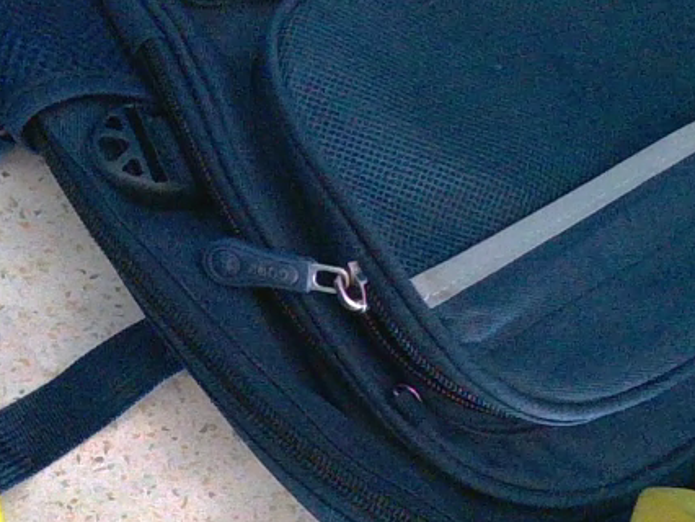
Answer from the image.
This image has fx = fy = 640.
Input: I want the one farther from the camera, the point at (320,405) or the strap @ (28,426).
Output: The strap @ (28,426).
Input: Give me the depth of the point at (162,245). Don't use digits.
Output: Seventeen centimetres.
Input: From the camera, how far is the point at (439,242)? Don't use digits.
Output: Eighteen centimetres.
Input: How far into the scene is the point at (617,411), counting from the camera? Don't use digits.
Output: Twenty centimetres.
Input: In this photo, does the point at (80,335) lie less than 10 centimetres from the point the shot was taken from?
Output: No.
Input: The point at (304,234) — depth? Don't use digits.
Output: Seventeen centimetres.
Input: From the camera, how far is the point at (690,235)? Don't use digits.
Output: Twenty-two centimetres.
